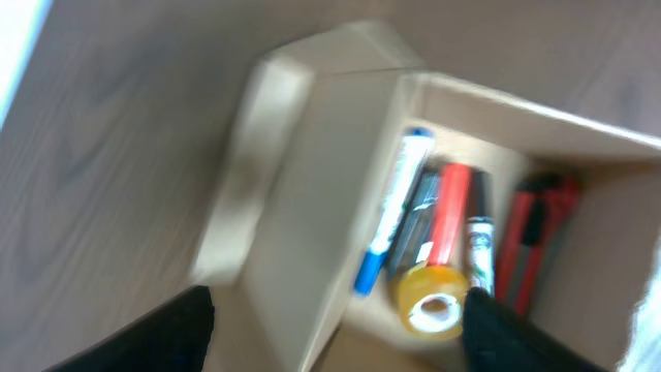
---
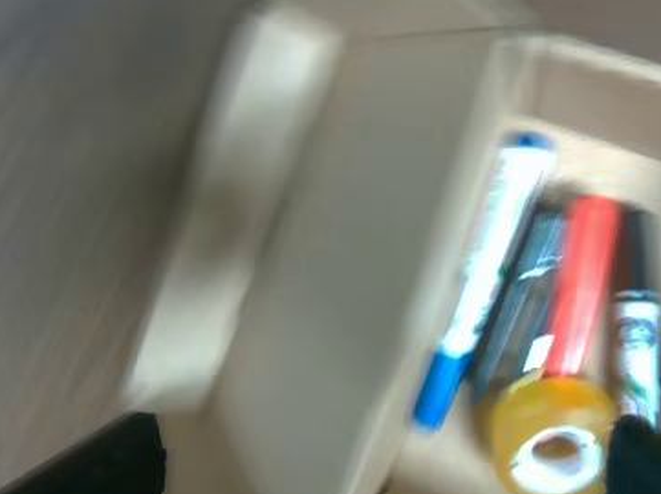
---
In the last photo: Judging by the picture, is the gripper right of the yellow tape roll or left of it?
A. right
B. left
B. left
